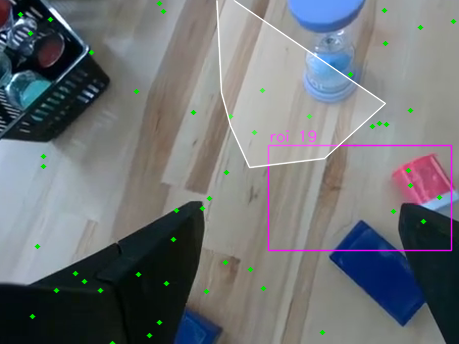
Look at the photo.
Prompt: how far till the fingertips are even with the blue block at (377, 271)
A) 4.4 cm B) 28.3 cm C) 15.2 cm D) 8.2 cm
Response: D

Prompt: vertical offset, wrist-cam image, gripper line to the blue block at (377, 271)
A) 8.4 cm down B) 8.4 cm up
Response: A

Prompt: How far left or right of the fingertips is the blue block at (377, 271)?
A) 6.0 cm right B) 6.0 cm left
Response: A

